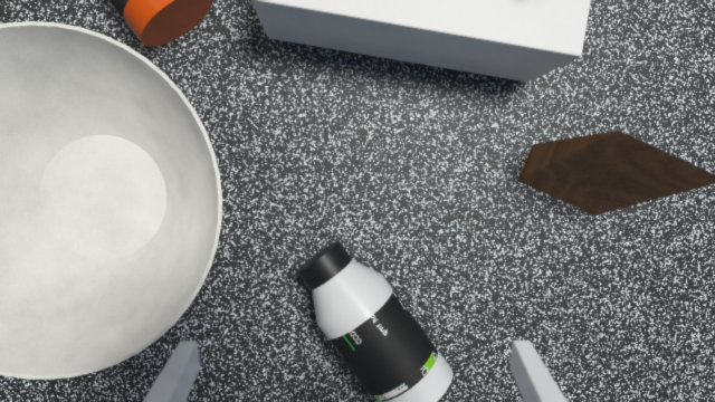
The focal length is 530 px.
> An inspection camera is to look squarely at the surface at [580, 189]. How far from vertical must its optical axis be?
76°.
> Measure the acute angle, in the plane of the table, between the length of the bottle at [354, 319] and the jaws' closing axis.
54°.
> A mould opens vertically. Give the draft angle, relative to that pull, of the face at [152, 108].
35°.
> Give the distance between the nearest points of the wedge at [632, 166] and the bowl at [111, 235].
17.7 cm.
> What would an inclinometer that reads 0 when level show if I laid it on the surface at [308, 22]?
90°.
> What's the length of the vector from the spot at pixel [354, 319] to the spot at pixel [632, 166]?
16.1 cm.
